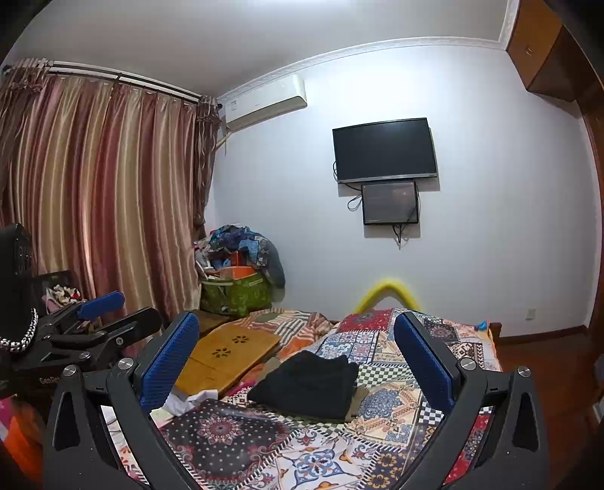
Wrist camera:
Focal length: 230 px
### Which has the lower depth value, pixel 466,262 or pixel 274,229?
Pixel 466,262.

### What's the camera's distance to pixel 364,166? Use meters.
1.51 metres.

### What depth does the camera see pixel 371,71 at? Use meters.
1.40 metres.

